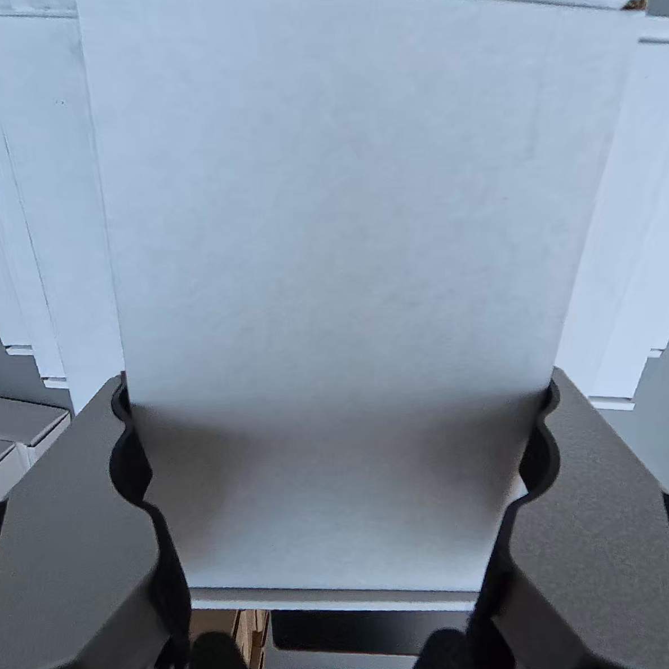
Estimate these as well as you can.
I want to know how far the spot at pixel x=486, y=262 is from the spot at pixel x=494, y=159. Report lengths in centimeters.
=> 2.0cm.
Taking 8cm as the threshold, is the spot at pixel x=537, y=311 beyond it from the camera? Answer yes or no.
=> Yes.
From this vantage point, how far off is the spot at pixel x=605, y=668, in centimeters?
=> 5.2cm.
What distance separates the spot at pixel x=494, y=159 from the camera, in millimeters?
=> 94mm.
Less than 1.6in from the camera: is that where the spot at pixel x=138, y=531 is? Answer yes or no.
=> No.
